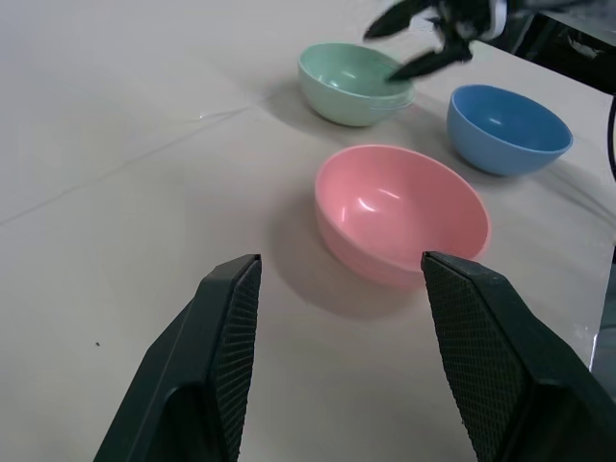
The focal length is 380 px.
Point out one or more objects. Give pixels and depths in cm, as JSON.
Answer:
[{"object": "pink bowl", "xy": [402, 215], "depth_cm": 33.0}]

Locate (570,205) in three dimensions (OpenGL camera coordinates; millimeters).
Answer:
(281, 29, -403)

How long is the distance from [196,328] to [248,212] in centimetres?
25.2

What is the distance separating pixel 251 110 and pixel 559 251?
34.2 cm

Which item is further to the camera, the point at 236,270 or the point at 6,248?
the point at 6,248

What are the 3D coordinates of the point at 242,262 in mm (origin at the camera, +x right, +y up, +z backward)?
(-16, -7, -91)

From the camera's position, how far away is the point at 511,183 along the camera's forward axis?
408 mm

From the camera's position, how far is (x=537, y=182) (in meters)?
0.42

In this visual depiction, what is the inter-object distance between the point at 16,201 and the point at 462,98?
1.462 ft

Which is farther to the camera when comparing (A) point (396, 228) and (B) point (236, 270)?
(A) point (396, 228)

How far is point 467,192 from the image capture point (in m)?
0.30

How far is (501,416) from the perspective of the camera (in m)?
0.06

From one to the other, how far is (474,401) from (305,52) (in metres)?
0.42

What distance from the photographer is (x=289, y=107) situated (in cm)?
43.3

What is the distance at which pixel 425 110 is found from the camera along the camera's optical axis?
47.7 centimetres

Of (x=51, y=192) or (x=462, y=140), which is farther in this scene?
(x=462, y=140)

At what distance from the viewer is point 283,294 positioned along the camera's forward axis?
267 millimetres

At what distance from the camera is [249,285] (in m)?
0.09
